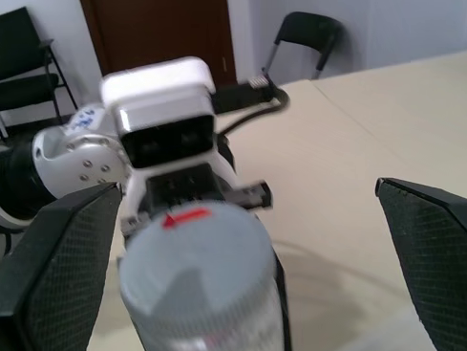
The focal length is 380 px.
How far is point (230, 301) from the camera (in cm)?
10.4
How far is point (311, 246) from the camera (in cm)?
36.0
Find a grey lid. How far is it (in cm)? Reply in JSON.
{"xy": [194, 275], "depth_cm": 11.3}
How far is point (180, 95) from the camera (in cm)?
16.2
